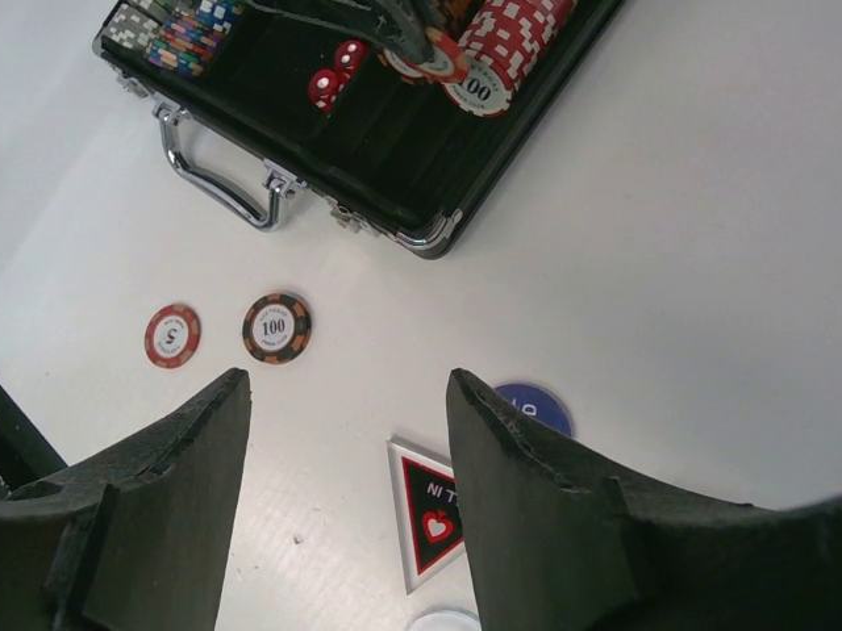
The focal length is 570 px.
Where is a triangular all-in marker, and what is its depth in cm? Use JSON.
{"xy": [425, 496], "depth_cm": 27.4}
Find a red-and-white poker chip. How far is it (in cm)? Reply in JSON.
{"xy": [174, 331], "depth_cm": 35.2}
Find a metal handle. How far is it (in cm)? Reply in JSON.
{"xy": [282, 183], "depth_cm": 31.0}
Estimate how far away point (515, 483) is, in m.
0.09
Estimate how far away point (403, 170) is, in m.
0.30
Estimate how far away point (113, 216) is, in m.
0.40
